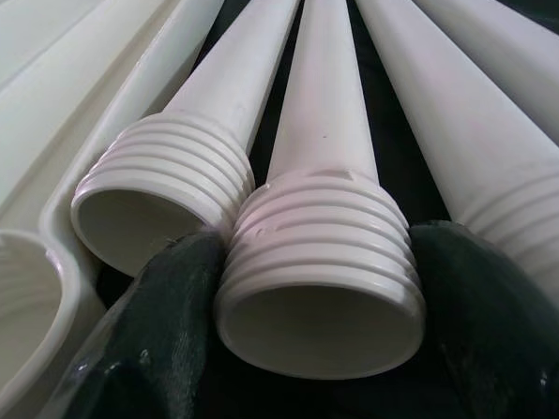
1. I want to know how far the white tapered plastic leg at pixel x=313, y=202 is from the camera.
a: 6 cm
b: 8 cm
c: 4 cm
b
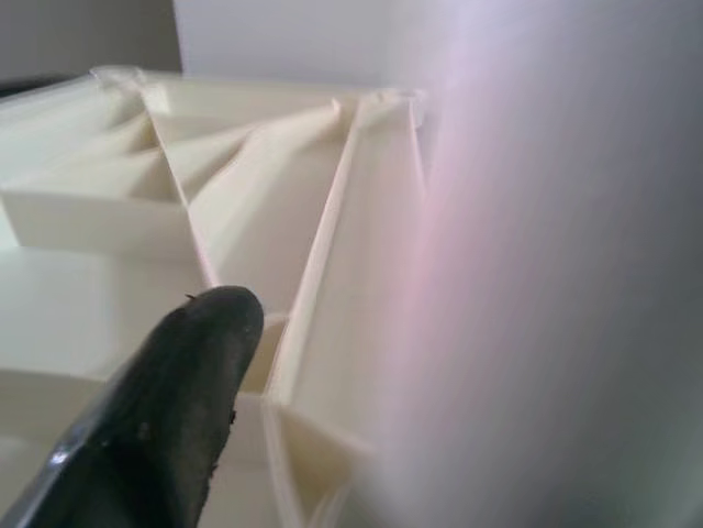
2. I want to know how far pixel x=374, y=87 is from the camera.
a: 80 cm
b: 45 cm
c: 25 cm
d: 14 cm
b
